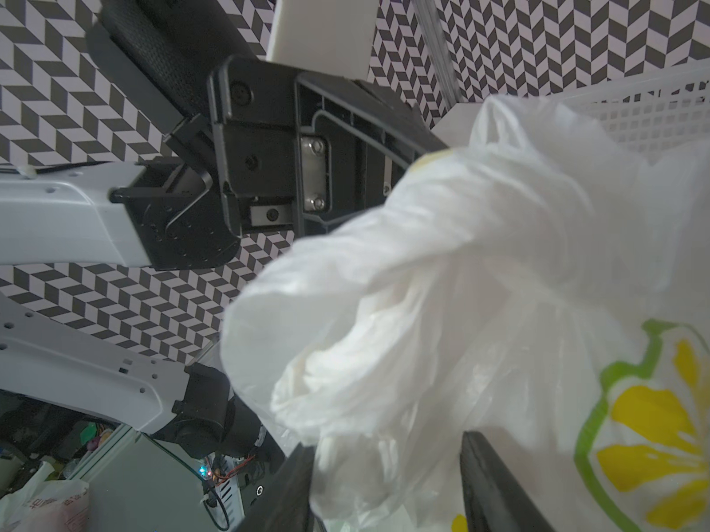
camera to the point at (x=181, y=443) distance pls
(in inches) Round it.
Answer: about 14 inches
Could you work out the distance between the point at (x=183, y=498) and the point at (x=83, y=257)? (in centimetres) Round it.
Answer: about 40 centimetres
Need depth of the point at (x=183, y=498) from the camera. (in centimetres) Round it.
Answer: about 44 centimetres
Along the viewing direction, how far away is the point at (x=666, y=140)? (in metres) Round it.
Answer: about 0.34 metres
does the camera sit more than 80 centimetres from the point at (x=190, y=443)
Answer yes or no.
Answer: no
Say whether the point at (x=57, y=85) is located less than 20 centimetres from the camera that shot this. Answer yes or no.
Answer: no
